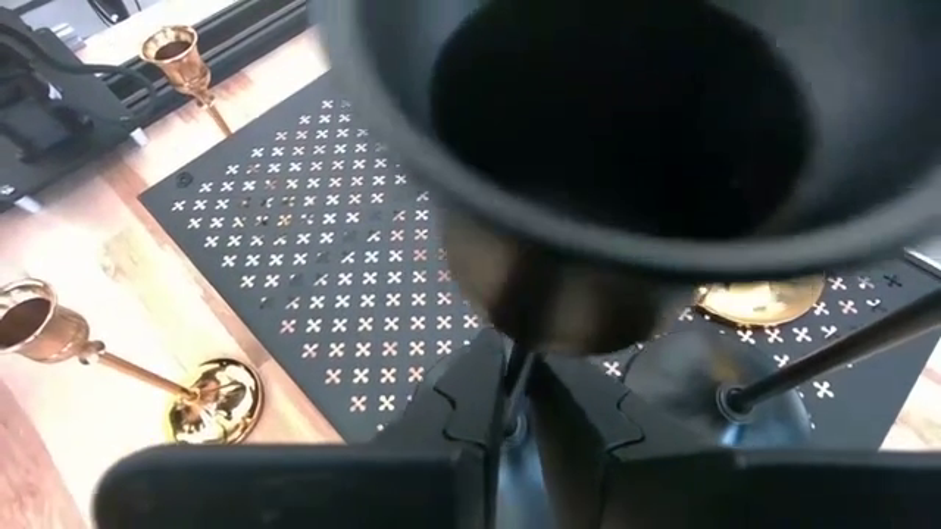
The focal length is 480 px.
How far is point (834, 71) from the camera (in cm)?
6.2
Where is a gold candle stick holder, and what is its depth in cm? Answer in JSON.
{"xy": [766, 301], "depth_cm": 19.2}
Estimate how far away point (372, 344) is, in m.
0.202
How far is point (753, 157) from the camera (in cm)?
6.9
